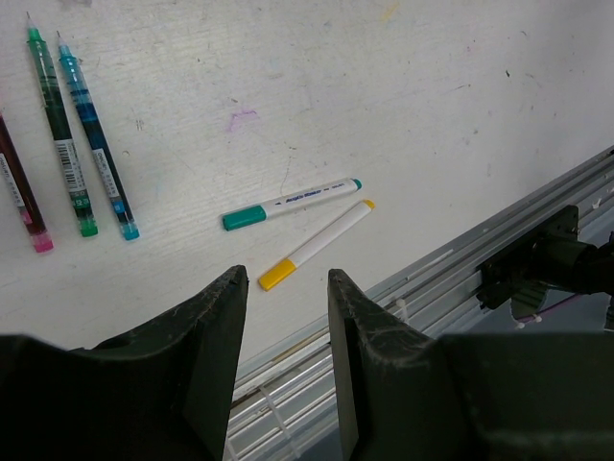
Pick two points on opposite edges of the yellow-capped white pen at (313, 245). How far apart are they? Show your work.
True size ≈ 12.2 cm
Edge pixels: (261, 286), (371, 201)
Apparent size = √((371 − 261)² + (286 − 201)²) = 139 px
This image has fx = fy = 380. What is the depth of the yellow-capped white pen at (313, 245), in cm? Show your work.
Distance = focal length × true size ÷ apparent size = 380 × 12.2 ÷ 139 = 33.4 cm
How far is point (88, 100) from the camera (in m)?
0.215
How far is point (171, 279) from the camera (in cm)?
27.0
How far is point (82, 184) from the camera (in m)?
0.222
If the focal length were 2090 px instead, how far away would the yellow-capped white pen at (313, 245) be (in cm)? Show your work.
Distance = focal length × true size ÷ apparent size = 2090 × 12.2 ÷ 139 = 183.4 cm
